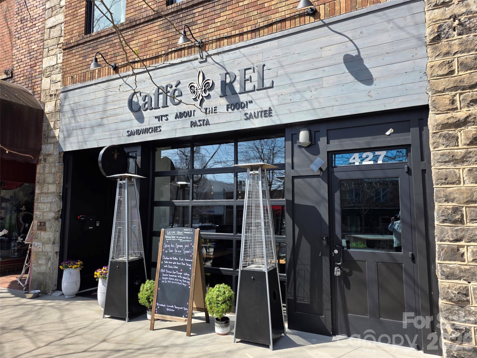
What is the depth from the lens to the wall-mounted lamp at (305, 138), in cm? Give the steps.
Edges: (304, 128), (304, 146)
Real span across the view ~ 25.5 cm
Apparent span = 146 - 128 = 18 px
Focal length ~ 320 px
Depth = focal length * real span / apparent span = 320 * 25.5 / 18 = 453.3 cm
